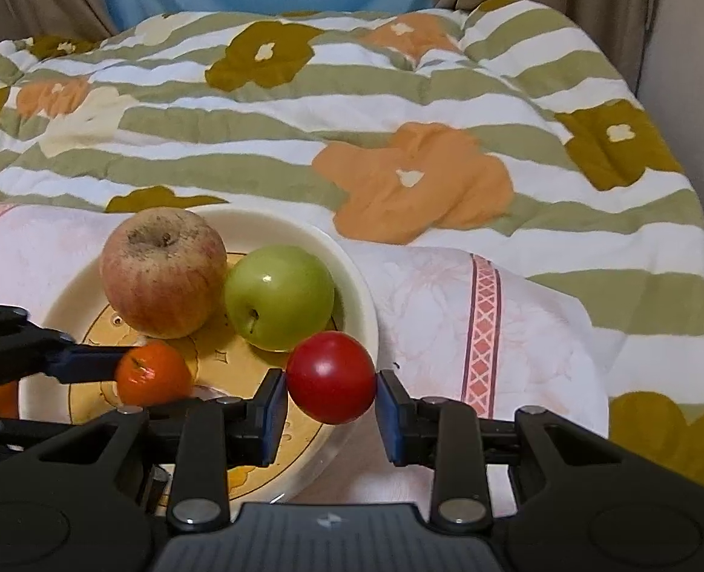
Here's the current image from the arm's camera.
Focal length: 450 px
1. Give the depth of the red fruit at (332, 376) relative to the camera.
131 mm.
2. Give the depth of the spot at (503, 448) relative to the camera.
92 mm.
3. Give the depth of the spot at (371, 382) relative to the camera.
136 mm.
